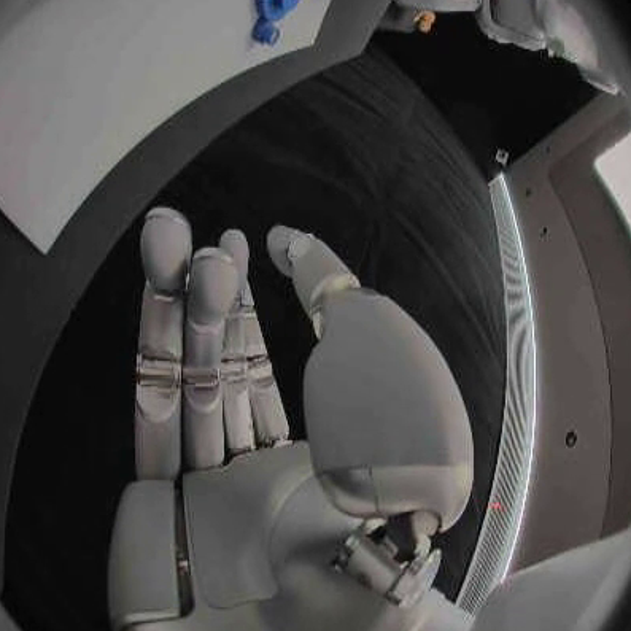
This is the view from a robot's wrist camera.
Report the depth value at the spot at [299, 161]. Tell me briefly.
The camera is 72.5 cm from the spot at [299, 161].
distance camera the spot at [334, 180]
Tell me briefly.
Roughly 78.9 cm.
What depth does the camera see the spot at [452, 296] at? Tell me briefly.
105.6 cm or so.
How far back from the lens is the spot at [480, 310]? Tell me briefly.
I'd estimate 123.0 cm.
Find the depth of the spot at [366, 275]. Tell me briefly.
It's 76.2 cm away.
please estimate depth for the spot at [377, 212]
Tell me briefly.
It's roughly 87.4 cm from the lens.
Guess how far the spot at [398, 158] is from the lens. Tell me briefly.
The camera is 111.3 cm from the spot at [398, 158].
